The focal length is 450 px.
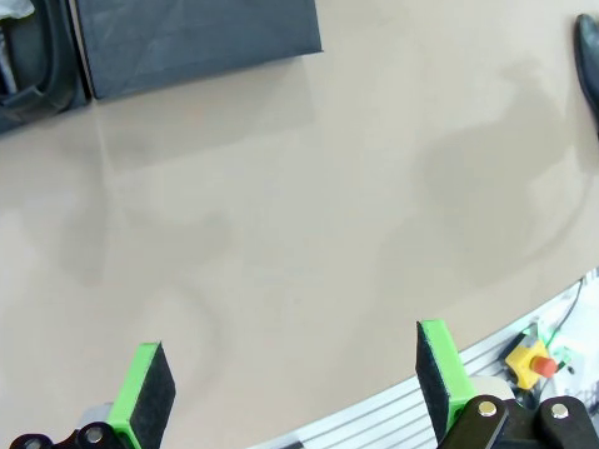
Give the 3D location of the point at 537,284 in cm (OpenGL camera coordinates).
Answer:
(36.2, -9.2, -62.4)

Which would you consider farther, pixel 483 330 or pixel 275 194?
pixel 483 330

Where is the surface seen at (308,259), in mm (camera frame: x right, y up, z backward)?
(10, -38, -489)

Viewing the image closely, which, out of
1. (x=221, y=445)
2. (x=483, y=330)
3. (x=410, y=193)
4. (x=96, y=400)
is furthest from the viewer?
(x=483, y=330)

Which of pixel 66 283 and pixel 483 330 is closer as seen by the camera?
pixel 66 283

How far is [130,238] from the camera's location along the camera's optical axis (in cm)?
42.3

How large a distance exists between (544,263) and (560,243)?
4.9cm

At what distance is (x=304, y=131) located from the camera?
477 millimetres

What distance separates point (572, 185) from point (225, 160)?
54.7 cm

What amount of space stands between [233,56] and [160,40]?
6.6cm

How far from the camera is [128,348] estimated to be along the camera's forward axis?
0.43m

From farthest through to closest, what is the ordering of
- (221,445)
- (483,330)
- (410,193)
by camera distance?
(483,330), (410,193), (221,445)

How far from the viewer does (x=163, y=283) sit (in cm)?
43.7

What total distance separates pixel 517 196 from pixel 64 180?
56.9 centimetres

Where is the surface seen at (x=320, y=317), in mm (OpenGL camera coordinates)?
(24, -103, -500)

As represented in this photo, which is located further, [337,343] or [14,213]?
[337,343]

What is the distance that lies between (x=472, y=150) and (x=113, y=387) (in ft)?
1.68

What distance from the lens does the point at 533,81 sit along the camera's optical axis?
0.59 m

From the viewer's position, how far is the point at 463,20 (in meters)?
0.54

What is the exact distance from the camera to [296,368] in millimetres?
496

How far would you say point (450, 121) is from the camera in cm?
54.3

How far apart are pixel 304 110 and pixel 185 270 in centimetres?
20.8

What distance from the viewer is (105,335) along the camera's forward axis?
42.0 centimetres
